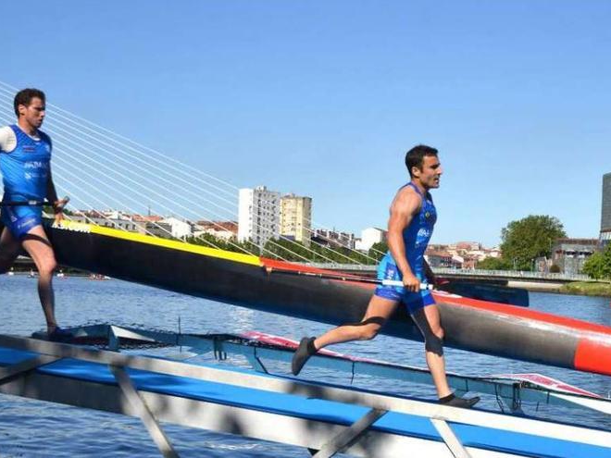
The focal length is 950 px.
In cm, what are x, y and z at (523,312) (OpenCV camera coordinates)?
(164, 63, 709)

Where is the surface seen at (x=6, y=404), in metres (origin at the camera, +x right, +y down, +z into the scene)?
(-4.24, 2.50, 13.57)

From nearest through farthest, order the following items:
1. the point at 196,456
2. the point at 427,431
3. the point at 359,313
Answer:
the point at 427,431
the point at 359,313
the point at 196,456

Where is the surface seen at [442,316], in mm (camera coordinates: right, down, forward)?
(1048, 671, 7194)

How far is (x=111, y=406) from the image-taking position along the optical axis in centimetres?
630

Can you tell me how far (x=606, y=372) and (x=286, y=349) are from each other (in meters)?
3.43

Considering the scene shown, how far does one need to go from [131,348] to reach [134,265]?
127 inches

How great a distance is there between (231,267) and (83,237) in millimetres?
1285

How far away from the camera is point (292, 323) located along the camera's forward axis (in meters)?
39.2

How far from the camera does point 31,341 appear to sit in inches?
242

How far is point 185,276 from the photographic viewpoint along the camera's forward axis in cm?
823

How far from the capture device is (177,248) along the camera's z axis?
8.25 metres

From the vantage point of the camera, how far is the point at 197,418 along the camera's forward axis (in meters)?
6.09

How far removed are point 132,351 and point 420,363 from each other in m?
9.50

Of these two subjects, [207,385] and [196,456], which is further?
[196,456]

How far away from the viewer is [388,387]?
15580 millimetres

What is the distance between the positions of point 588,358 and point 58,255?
14.4ft

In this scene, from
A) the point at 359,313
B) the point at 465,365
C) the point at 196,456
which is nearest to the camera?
the point at 359,313

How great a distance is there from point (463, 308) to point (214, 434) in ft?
18.1

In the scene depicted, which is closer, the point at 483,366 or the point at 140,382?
the point at 140,382

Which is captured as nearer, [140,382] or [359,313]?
[140,382]

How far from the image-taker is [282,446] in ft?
36.8

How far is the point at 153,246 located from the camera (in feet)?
27.1
